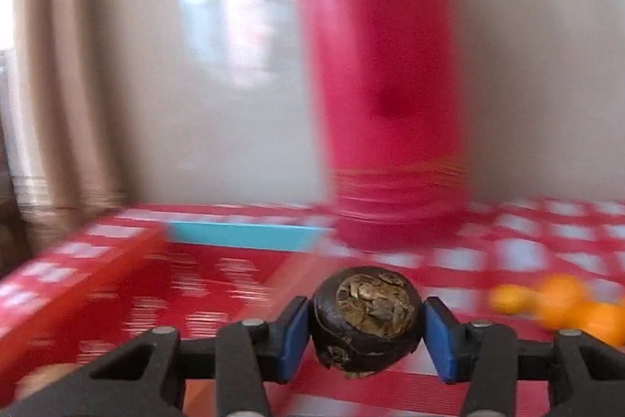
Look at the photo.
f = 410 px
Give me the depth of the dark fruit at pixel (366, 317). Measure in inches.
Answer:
4.4 in
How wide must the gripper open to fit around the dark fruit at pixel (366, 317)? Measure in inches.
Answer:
1.3 in
